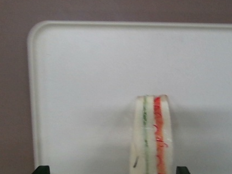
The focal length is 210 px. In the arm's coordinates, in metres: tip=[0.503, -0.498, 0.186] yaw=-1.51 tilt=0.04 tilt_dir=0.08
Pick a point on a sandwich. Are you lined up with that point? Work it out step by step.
Sandwich: pixel (152, 147)
Going straight down, the gripper lands at: (122, 118)
Error right in the picture ≈ 0.041 m
Error up in the picture ≈ -0.022 m
Picture right, in the arm's axes = (cos(yaw), sin(yaw)) = (cos(-1.51), sin(-1.51)) = (0.061, -0.998)
Picture up, in the arm's axes = (-sin(yaw), cos(yaw)) = (0.998, 0.061)
Move = error right · picture right + error up · picture up = 0.041 · (0.061, -0.998) + (-0.022) · (0.998, 0.061) = (-0.019, -0.042) m
Goal = tip + move = (0.503, -0.498) + (-0.019, -0.042) = (0.484, -0.540) m
Length of the move = √((-0.019)² + (-0.042)²) = 0.046 m
Lined up (within 0.02 m)? 0.046 ≥ 0.02, so no
